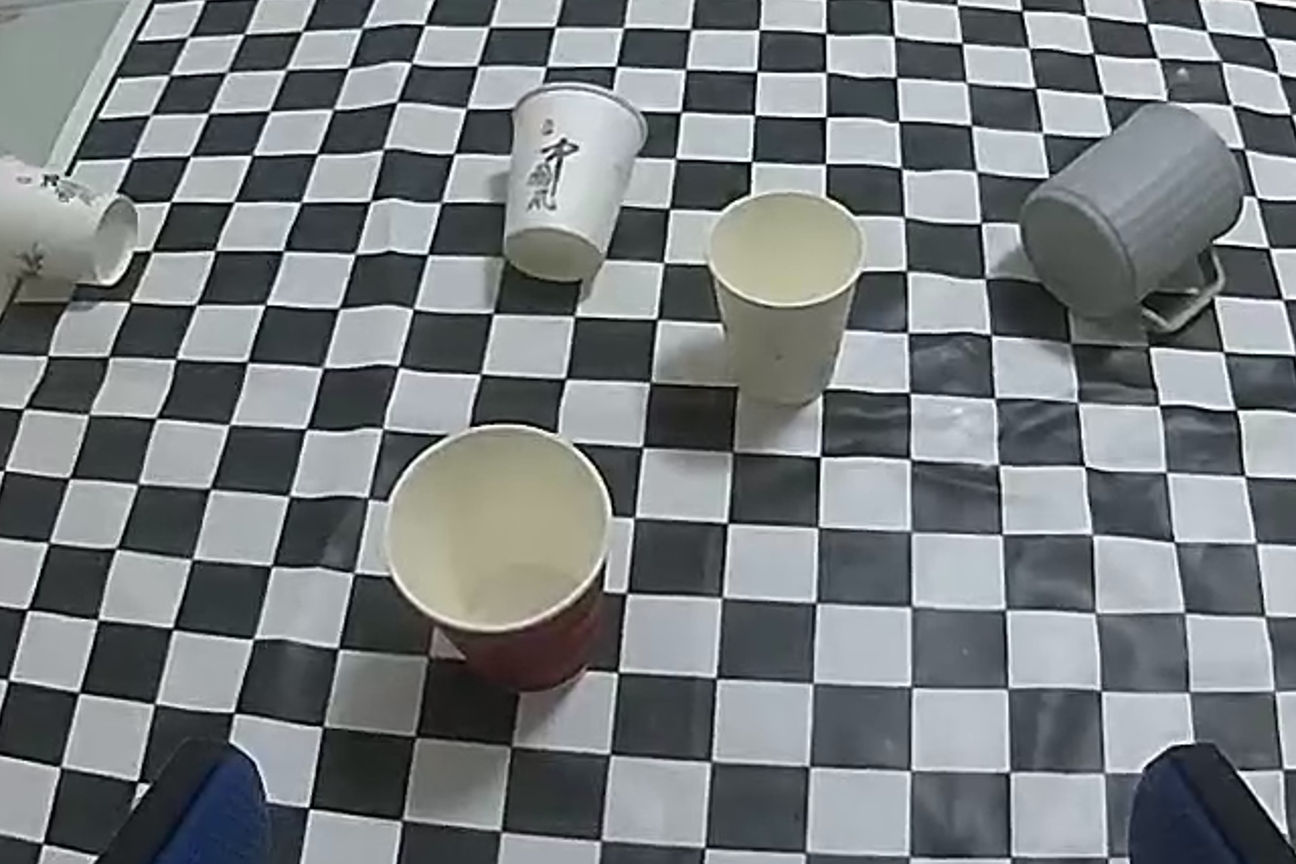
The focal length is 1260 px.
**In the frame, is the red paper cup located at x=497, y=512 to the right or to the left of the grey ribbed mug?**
left

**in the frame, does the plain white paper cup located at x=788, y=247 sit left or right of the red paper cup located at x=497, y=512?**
right

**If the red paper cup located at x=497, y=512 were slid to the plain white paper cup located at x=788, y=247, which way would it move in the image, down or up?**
up

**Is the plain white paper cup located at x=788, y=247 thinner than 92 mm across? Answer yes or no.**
yes

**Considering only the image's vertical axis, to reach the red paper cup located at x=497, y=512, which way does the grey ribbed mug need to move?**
down

